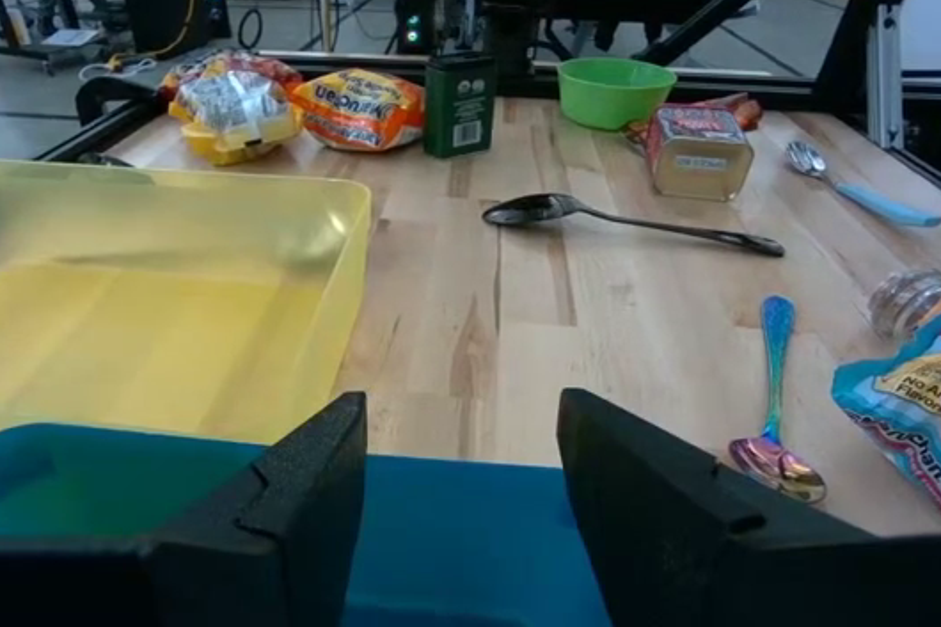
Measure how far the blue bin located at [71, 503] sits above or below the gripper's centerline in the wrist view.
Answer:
63 millimetres down
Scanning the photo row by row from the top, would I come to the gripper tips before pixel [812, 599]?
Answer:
yes
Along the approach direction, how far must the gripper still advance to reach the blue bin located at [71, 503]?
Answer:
52 millimetres
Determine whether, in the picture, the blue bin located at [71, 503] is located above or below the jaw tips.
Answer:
below
